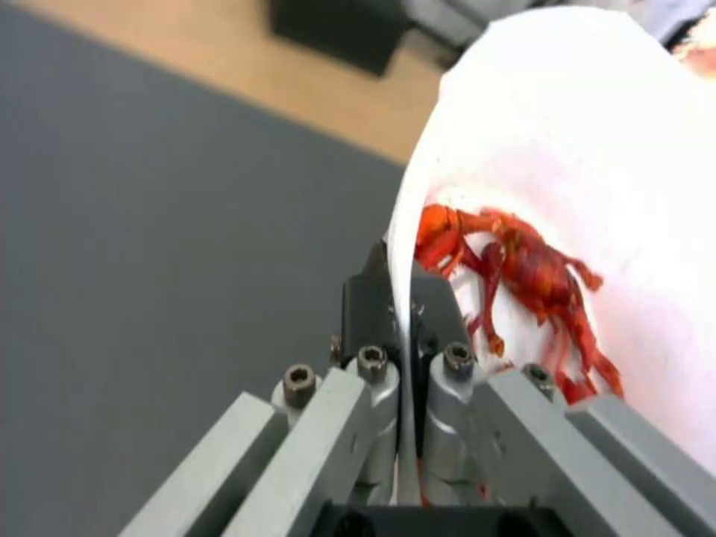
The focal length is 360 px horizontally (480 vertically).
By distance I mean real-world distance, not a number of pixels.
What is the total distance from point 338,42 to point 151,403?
46.0cm

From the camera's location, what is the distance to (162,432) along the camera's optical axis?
0.261 metres

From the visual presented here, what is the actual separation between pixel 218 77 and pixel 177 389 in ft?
0.983

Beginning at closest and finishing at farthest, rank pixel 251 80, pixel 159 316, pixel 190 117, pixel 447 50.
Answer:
pixel 159 316, pixel 190 117, pixel 251 80, pixel 447 50

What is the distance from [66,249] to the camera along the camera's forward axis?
0.912 feet

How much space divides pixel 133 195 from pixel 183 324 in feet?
0.345

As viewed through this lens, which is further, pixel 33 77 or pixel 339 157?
pixel 339 157

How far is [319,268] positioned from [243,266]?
82 mm

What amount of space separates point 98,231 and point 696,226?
41.3 centimetres

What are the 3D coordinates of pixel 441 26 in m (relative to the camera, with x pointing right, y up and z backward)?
(0.704, 1.508, -2.990)

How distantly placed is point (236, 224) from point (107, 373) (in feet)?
0.492

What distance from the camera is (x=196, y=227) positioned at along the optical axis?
0.341m

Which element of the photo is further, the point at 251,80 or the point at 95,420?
the point at 251,80

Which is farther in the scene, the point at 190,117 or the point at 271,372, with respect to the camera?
the point at 190,117

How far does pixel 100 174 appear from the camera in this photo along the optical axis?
0.317 m

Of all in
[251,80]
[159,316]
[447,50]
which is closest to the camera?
[159,316]

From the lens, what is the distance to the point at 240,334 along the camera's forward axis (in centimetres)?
31.9

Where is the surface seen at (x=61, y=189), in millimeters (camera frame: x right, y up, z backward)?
(-244, 49, -295)

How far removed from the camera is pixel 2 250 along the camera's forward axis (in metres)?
0.258

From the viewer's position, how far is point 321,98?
0.530 m

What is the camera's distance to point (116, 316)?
0.908 feet

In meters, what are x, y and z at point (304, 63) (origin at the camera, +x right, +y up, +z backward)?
(-0.079, 0.233, -0.548)

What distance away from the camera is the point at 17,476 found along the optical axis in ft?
0.705
